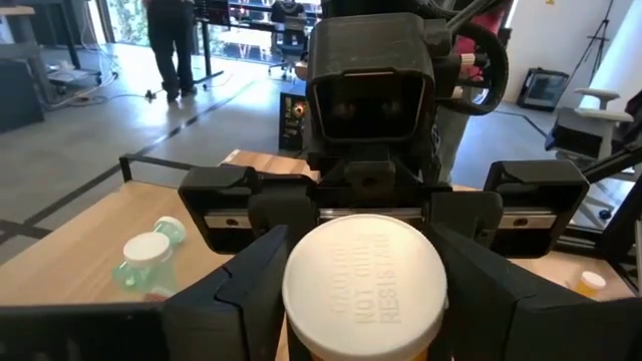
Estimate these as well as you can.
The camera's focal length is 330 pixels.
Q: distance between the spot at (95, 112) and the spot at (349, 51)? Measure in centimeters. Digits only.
358.9
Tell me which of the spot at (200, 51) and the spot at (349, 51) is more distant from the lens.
spot at (200, 51)
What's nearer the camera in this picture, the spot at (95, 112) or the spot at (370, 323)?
spot at (370, 323)
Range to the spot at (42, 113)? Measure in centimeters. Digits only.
266.9
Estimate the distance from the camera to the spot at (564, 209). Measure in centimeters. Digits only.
14.9
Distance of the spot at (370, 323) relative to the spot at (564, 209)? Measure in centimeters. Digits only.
12.7
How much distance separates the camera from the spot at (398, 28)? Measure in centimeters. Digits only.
13.3
